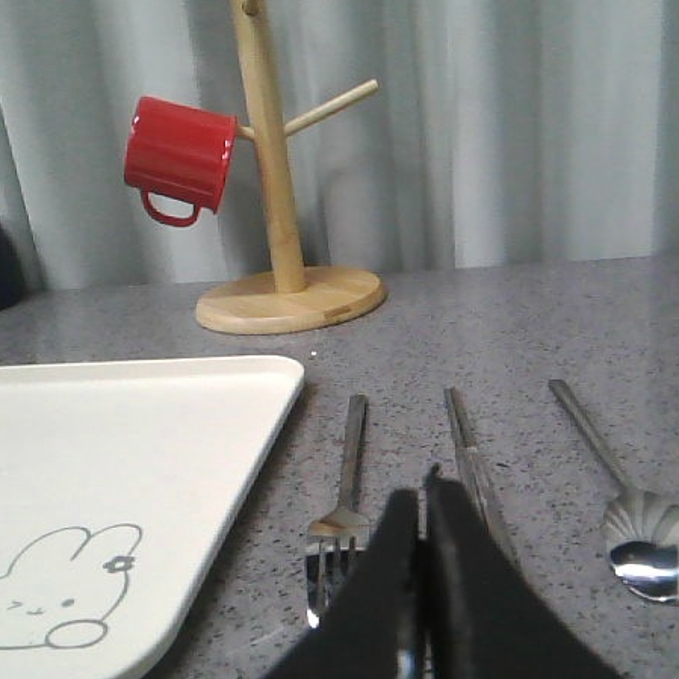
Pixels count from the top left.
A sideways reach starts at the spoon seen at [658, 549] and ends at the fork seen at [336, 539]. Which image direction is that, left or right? left
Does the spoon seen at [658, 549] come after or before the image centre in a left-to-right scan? after
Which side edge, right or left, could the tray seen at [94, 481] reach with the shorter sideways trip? left
